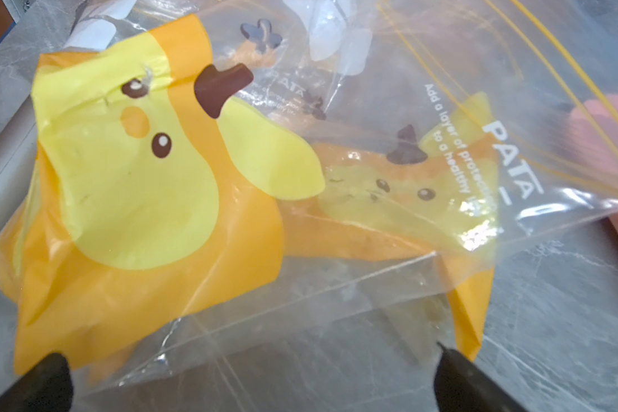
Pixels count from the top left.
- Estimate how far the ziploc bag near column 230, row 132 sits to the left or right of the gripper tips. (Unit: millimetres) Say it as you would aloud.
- nine millimetres to the left
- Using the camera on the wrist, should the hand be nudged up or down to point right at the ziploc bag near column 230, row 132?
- up
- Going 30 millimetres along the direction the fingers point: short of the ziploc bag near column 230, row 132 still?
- yep
